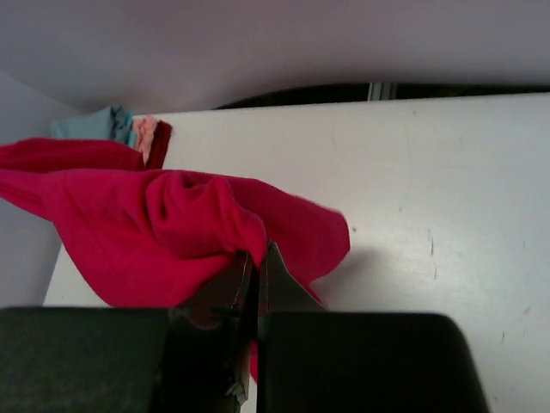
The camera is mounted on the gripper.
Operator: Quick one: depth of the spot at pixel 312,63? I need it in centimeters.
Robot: The distance from the camera to the spot at pixel 312,63 is 54.6 centimeters.
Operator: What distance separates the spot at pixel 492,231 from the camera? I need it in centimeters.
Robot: The spot at pixel 492,231 has a depth from the camera of 43.9 centimeters.
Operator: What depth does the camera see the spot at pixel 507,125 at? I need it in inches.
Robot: The z-distance from the camera to the spot at pixel 507,125 is 18.3 inches.
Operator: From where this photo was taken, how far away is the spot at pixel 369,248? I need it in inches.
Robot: The spot at pixel 369,248 has a depth from the camera of 19.8 inches.
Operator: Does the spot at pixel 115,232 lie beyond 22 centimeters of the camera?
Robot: No.
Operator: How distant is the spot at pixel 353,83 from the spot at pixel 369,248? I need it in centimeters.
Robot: From the spot at pixel 369,248 to the spot at pixel 353,83 it is 28.5 centimeters.
